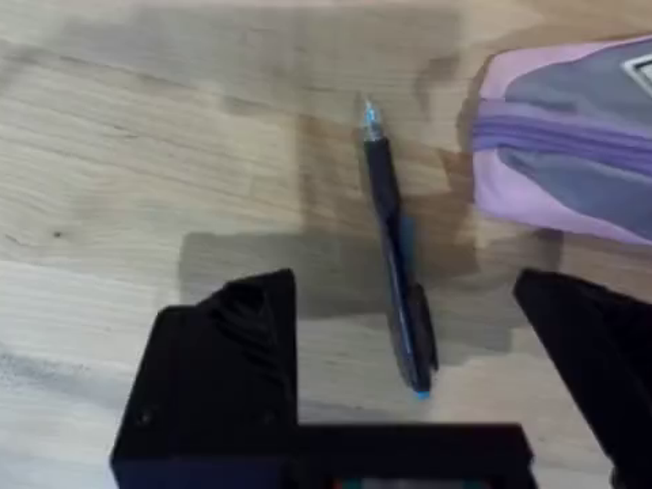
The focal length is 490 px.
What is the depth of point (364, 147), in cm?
21.7
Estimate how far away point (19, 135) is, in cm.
20.8
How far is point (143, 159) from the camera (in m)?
0.21
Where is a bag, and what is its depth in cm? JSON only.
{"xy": [625, 150], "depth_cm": 15.8}
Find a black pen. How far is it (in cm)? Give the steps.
Position in the image: (398, 277)
Opposite edges: (375, 108), (422, 397)
Span in the image = √((422 − 375)² + (397 − 108)²) = 293 px
Physical span ≈ 14.5 cm
Depth = focal length × physical span ÷ span in the image = 490 × 14.5 ÷ 293 = 24.2 cm
